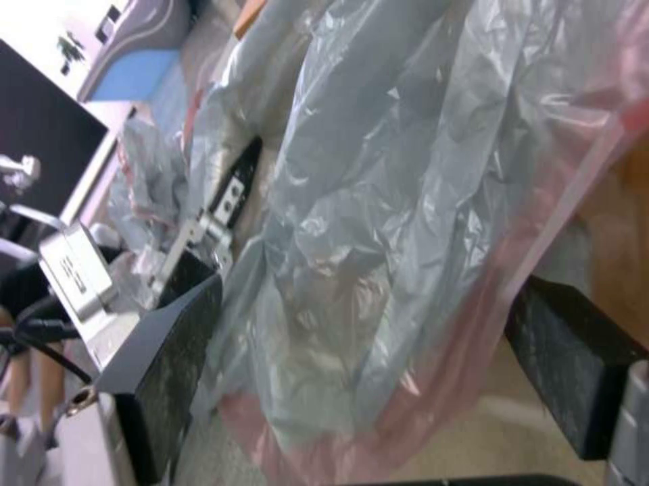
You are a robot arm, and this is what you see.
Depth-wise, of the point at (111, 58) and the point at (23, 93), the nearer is the point at (23, 93).
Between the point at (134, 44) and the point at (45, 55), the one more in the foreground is the point at (45, 55).
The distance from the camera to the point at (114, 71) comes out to 418 centimeters.
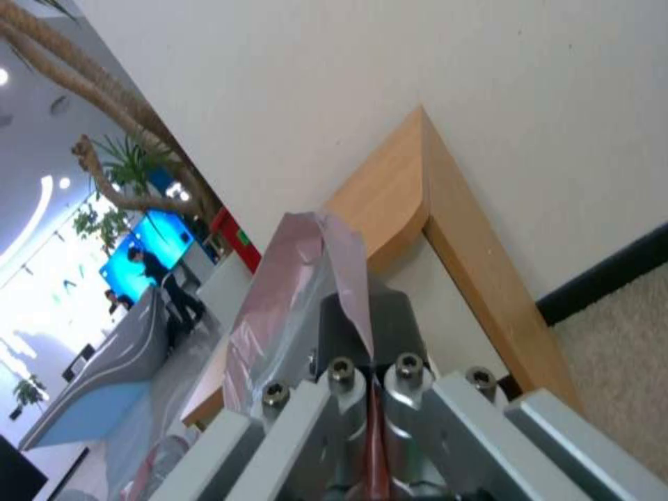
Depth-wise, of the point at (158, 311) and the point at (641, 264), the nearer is the point at (641, 264).
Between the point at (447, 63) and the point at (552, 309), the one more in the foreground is the point at (447, 63).
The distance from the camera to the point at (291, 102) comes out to 64 centimeters.
